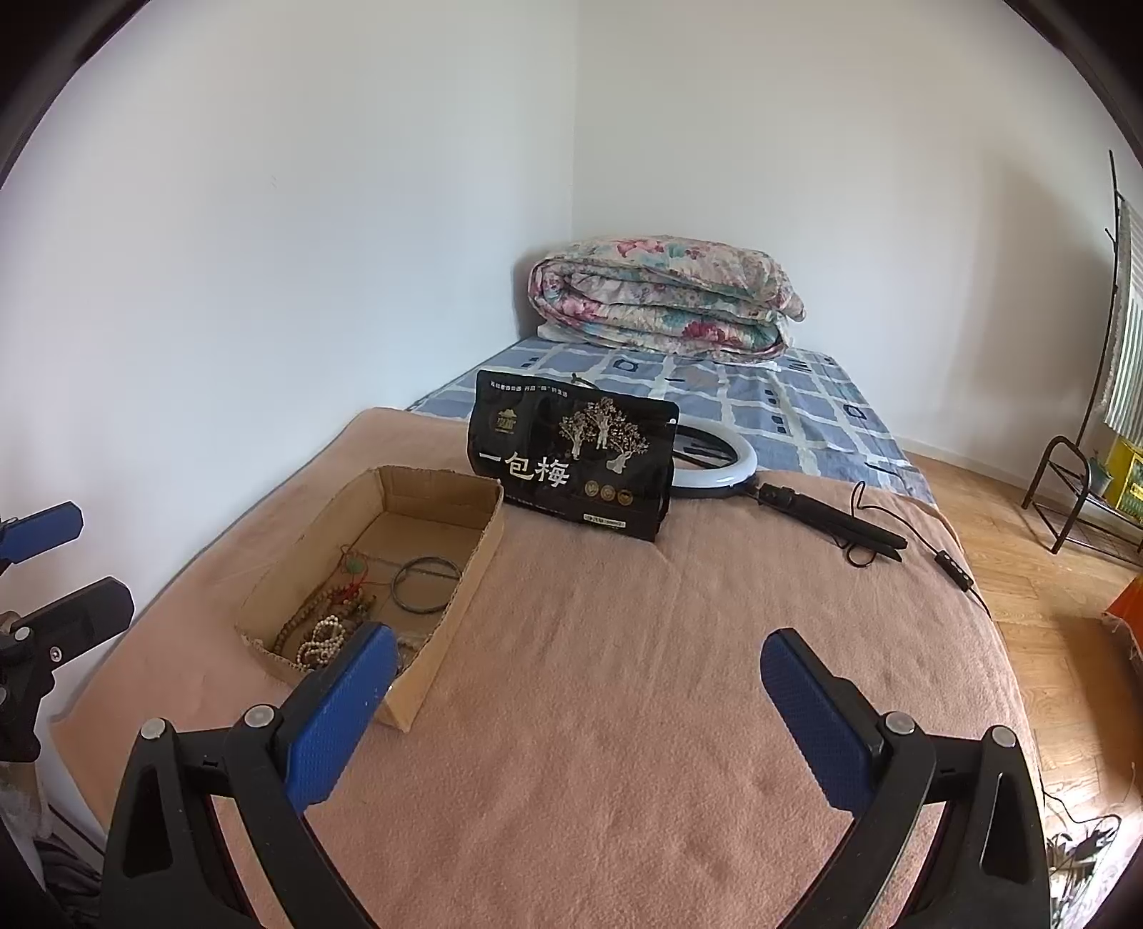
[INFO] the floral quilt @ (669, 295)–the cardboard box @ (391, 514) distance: 91.2 centimetres
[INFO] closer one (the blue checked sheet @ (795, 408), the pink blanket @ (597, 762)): the pink blanket
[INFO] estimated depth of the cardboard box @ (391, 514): 48.5 centimetres
